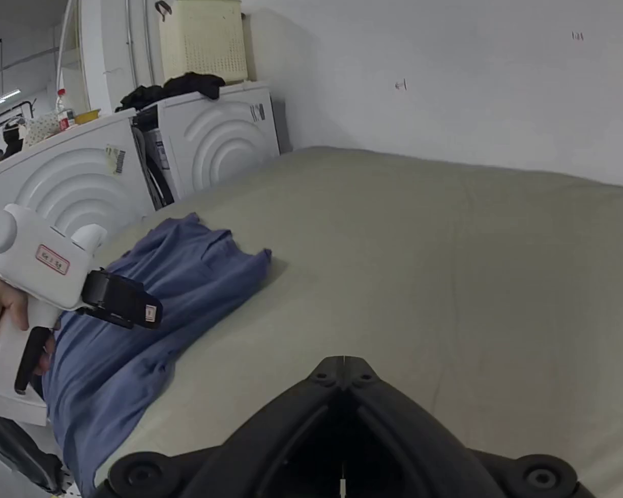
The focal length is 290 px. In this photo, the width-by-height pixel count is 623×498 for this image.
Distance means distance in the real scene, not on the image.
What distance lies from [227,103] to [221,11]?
0.561 meters

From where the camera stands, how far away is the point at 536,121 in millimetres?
674

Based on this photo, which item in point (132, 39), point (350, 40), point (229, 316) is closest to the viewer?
point (229, 316)

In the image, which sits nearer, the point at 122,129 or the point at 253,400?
the point at 253,400

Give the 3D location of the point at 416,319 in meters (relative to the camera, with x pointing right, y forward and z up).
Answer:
(0.118, 0.308, -0.082)

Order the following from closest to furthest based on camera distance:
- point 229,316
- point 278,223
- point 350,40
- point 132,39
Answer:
point 229,316 → point 278,223 → point 350,40 → point 132,39

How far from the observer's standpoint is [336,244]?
0.483 m

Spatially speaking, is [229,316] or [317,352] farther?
[229,316]

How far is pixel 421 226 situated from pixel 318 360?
12.38 inches

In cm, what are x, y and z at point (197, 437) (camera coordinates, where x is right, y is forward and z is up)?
(-11.2, 22.5, -17.7)

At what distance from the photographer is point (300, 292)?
389 mm

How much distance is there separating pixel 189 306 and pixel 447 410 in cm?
32.9

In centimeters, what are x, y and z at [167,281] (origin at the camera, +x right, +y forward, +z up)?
(-24.0, 44.4, -5.6)

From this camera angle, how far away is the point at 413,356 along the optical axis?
10.50 inches

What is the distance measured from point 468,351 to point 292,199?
542mm

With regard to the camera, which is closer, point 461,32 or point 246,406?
point 246,406

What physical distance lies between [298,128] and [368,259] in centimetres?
112.3

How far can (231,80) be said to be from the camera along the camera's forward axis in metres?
1.231

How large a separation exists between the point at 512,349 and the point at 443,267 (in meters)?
0.163

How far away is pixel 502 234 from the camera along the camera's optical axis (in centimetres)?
41.9

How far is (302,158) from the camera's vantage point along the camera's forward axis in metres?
1.075

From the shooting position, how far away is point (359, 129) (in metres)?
1.145

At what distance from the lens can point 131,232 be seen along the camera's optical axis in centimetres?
71.6
